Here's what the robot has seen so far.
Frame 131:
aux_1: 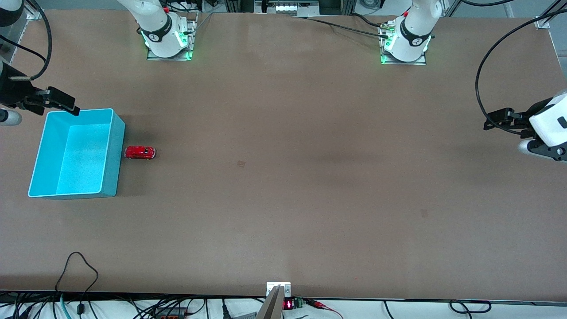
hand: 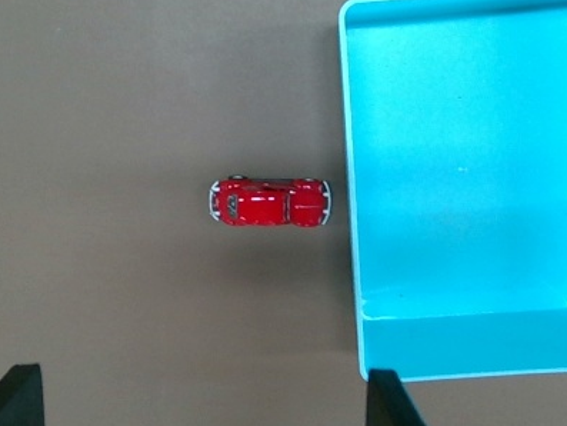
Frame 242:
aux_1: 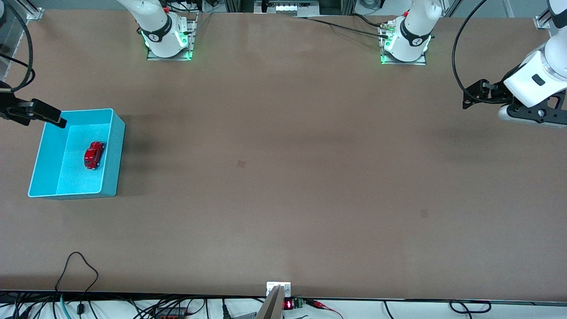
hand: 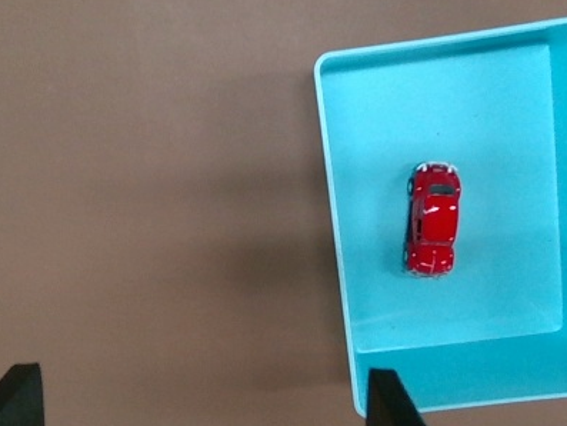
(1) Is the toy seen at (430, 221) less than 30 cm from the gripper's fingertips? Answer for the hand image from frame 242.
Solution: nope
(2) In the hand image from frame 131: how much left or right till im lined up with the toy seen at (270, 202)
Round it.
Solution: 4 cm to the right, approximately.
